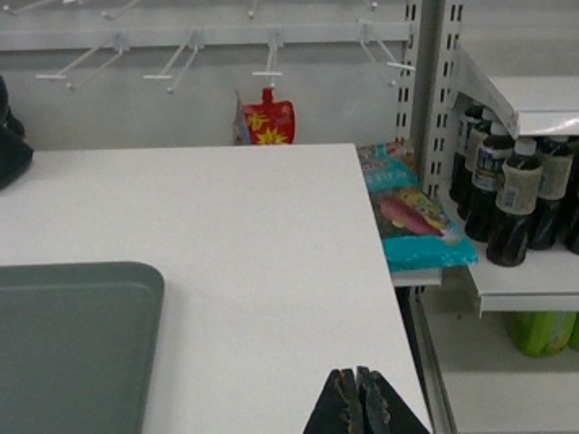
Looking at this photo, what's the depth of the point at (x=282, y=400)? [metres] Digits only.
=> 0.410
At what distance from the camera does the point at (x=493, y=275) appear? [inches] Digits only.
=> 40.4
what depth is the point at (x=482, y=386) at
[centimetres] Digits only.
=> 116.4
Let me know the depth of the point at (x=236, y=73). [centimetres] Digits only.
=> 113.9
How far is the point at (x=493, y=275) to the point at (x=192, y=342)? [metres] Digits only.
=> 0.691
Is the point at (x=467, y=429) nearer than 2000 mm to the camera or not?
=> Yep
